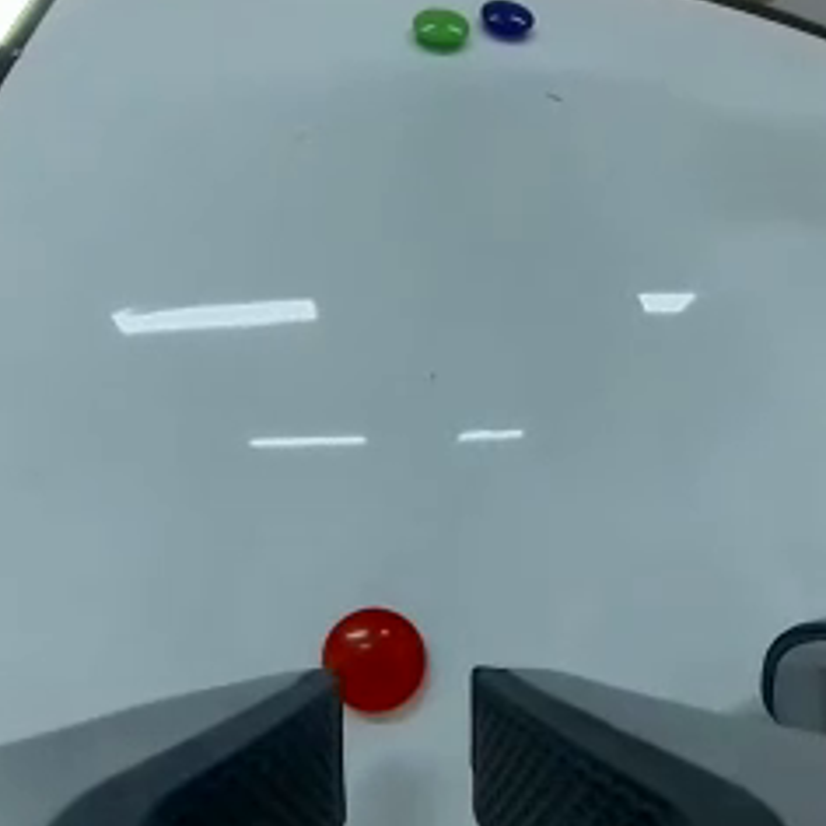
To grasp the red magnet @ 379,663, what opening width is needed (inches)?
1.1
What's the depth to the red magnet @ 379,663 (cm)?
13.9
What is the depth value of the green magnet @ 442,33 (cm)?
23.2
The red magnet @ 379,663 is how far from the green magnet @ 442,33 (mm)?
277
